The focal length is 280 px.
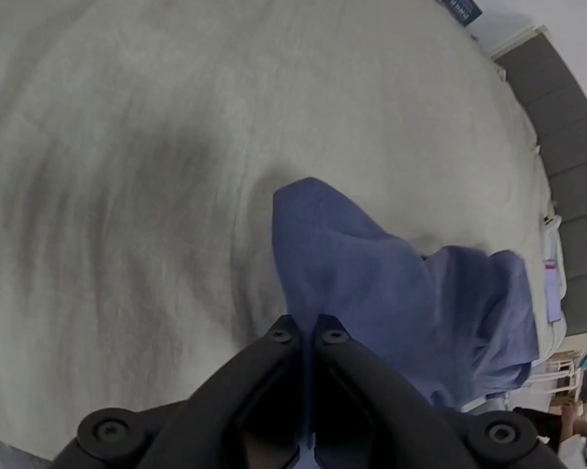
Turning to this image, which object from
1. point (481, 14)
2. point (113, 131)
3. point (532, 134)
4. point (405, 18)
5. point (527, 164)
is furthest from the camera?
point (481, 14)

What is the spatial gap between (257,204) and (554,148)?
0.992 m

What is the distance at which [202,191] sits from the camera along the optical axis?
136mm

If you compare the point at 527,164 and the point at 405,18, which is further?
the point at 527,164

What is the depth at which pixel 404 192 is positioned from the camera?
23.1 centimetres

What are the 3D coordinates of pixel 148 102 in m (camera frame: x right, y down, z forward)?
(-0.078, -0.067, 0.124)

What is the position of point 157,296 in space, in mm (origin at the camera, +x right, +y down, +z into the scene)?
(-61, 29, 116)

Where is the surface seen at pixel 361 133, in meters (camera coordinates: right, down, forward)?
(0.056, -0.082, 0.213)

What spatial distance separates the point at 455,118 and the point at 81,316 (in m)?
0.461

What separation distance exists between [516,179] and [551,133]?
0.437 meters

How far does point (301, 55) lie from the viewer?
0.192 metres

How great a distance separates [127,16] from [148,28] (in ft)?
0.059

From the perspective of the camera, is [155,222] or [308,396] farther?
[155,222]

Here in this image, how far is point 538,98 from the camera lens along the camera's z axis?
0.649 meters

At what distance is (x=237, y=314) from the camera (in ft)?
0.448

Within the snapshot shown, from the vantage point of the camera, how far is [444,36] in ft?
1.467

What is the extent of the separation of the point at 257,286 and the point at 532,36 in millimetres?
1404

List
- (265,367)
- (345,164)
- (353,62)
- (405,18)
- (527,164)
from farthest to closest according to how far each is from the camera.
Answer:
(527,164) → (405,18) → (353,62) → (345,164) → (265,367)

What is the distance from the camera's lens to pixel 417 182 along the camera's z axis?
24.7cm

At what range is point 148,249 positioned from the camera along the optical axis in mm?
117

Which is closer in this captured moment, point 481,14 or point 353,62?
point 353,62

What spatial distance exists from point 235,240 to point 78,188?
0.082m

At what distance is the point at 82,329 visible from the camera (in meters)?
0.095
